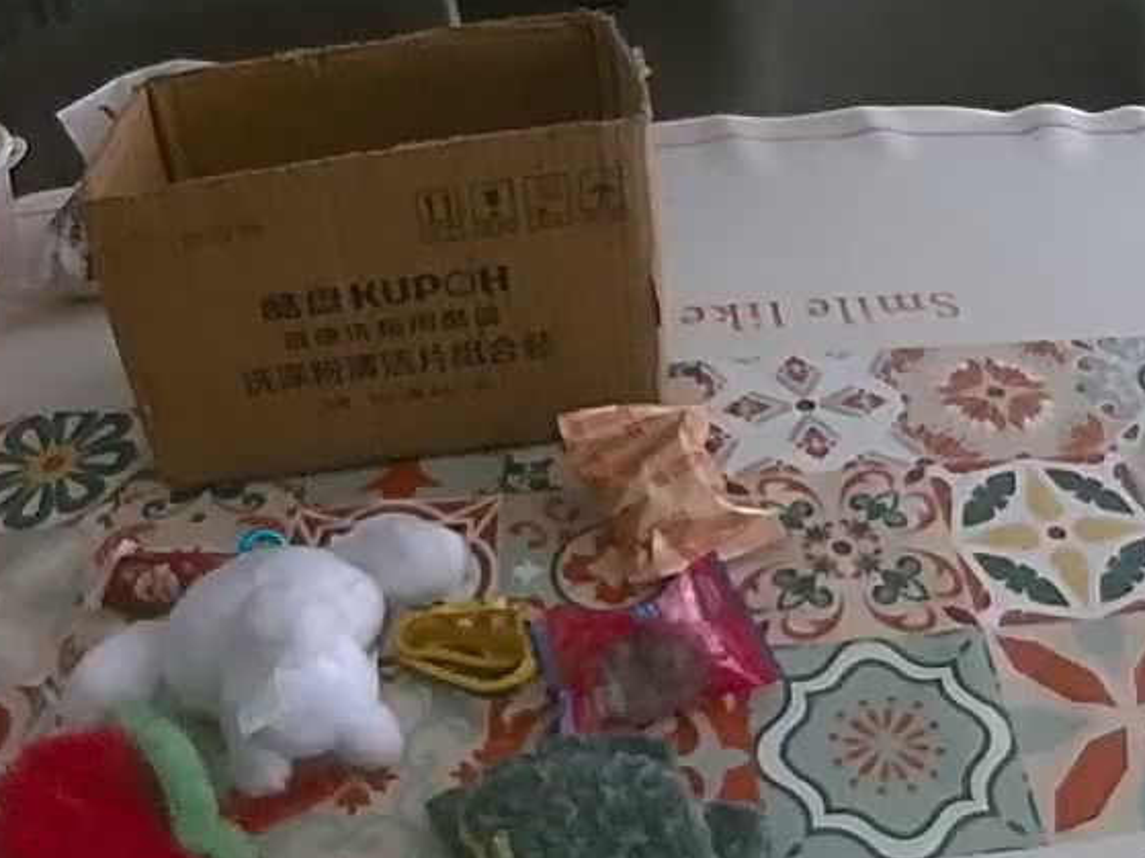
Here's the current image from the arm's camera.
In a left-to-right scan of the image, is the white plush at (273, 644) met before or after the midpoint?
a: after
b: before
-> b
Could the gripper sweep through the whole left half of the photo and hit the white plush at (273, 644)?
a: no
b: yes
-> b
